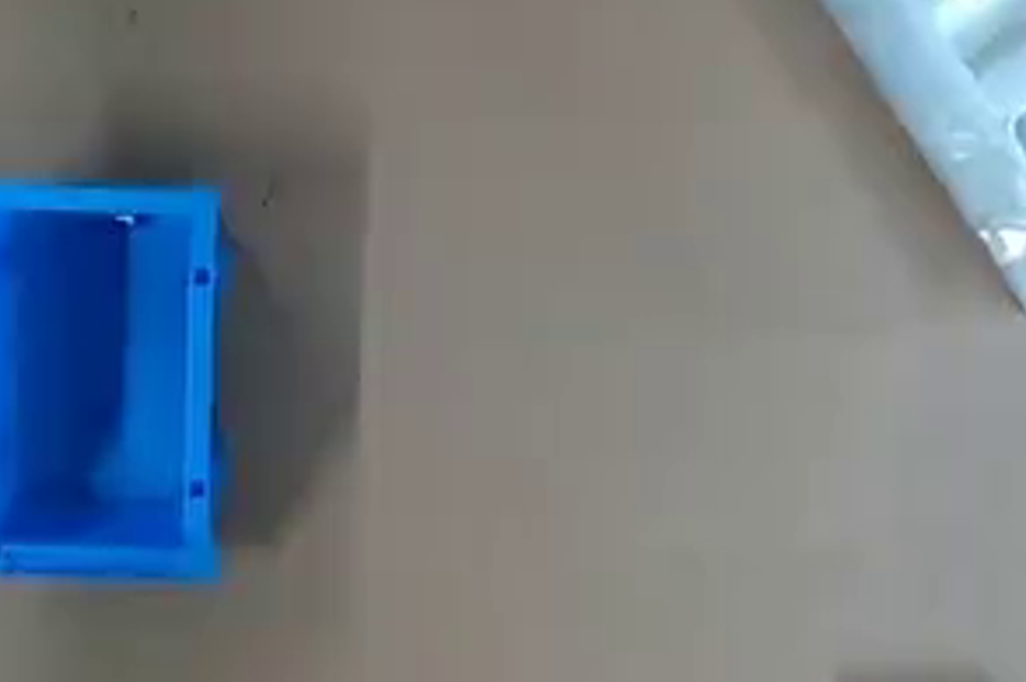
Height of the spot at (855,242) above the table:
0 mm.
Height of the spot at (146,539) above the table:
39 mm.
